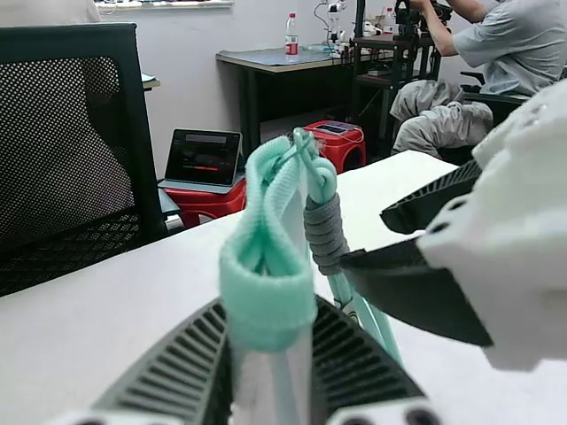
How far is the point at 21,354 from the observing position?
0.304 m

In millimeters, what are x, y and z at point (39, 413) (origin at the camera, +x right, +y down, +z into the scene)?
(-161, 132, 262)

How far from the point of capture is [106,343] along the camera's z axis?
311 millimetres

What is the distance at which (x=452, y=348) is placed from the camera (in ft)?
1.004

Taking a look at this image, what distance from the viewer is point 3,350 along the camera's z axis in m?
0.307

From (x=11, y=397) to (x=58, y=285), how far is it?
119 millimetres

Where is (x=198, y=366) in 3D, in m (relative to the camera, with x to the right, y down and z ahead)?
(-0.019, 0.034, 0.088)

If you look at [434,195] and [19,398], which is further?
[19,398]

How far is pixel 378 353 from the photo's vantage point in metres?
0.090

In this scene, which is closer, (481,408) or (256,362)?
(256,362)

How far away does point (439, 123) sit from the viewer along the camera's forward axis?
4.181 feet

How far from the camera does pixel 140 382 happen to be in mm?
84

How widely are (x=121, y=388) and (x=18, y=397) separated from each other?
0.257 m

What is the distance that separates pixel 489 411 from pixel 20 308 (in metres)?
0.374

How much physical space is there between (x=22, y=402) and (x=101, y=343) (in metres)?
0.061

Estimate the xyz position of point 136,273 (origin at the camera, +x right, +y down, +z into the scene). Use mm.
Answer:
(-140, 57, 384)

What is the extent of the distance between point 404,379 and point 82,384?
27.0cm

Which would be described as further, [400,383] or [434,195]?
[434,195]

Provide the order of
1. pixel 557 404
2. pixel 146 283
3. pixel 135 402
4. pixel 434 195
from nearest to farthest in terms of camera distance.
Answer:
pixel 135 402, pixel 434 195, pixel 557 404, pixel 146 283

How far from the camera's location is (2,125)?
52.2 cm

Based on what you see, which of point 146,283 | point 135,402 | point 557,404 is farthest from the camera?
point 146,283

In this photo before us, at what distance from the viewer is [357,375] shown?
0.283ft
